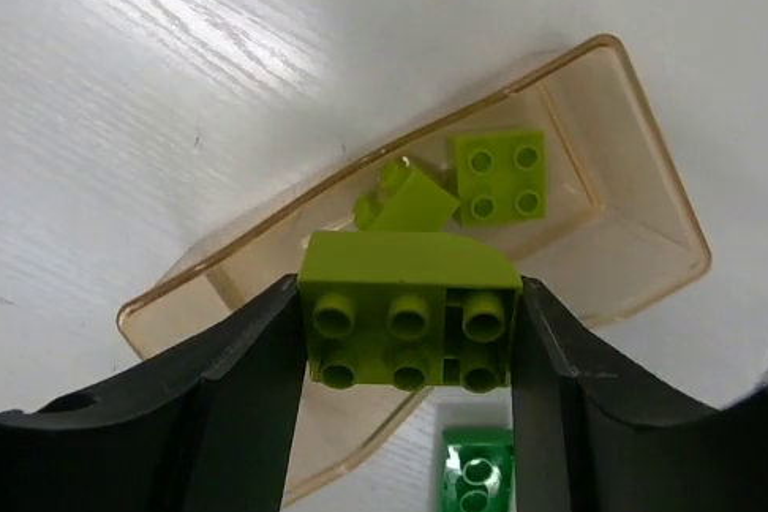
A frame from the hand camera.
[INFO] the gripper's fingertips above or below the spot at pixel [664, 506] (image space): Above.
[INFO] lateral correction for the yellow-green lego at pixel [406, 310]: 0.3 cm to the right.
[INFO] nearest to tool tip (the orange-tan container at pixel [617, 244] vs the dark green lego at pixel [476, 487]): The orange-tan container.
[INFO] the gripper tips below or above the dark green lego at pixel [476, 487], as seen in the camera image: Above.
